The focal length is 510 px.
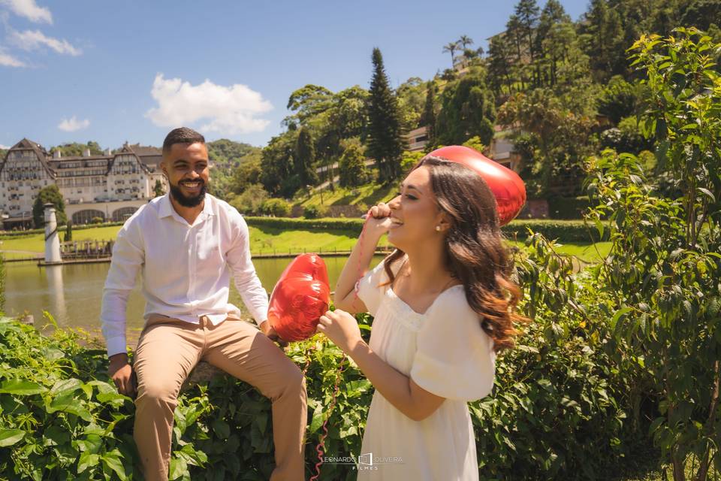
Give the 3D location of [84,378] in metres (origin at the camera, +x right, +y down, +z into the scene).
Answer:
(-0.96, 0.48, 1.75)

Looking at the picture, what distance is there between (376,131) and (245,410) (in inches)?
1418

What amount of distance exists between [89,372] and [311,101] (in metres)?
72.7

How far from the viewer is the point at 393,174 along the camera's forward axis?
37844mm

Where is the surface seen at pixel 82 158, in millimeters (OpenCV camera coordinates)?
(-35412, -10466, 64438)

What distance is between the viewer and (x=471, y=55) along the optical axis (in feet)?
232

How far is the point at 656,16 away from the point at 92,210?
58.1 meters

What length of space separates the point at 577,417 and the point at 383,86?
3581cm

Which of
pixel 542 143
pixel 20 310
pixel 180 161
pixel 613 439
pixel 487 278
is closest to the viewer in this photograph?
pixel 487 278

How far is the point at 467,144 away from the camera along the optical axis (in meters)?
31.2

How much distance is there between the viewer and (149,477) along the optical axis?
157 centimetres

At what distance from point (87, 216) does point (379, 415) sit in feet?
217

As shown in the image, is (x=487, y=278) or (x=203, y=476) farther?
(x=203, y=476)

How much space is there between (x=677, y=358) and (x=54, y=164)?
75013mm

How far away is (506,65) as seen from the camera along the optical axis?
44094 millimetres

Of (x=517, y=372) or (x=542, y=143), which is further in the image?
(x=542, y=143)

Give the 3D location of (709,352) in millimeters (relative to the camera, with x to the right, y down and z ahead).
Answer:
(1331, 428, 1932)

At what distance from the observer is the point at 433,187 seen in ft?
4.32

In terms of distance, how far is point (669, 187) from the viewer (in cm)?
243

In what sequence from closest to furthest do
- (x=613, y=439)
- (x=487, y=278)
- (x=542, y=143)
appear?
(x=487, y=278) < (x=613, y=439) < (x=542, y=143)

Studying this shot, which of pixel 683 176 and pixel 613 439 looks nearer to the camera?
pixel 683 176

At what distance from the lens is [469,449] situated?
1375 mm

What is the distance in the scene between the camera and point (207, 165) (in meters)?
2.21
